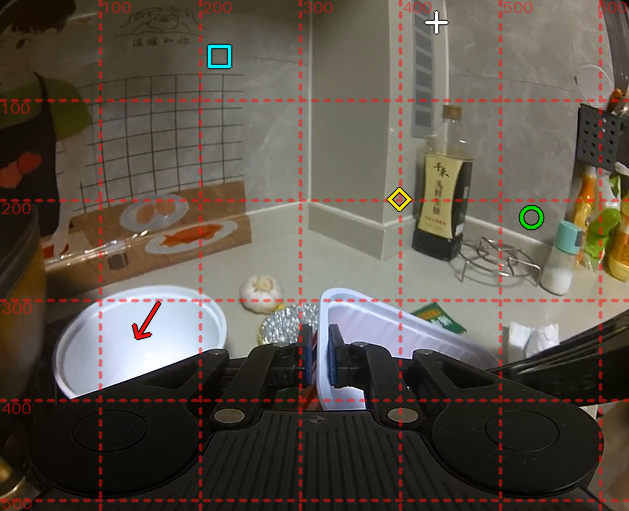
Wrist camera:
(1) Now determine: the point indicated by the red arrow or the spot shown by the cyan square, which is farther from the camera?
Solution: spot shown by the cyan square
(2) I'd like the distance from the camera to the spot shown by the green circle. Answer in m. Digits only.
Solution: 0.442
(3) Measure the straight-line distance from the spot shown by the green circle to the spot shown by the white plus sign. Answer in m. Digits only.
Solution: 0.427
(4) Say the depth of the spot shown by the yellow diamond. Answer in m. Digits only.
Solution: 0.491
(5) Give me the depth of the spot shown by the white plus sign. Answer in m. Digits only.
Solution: 0.407
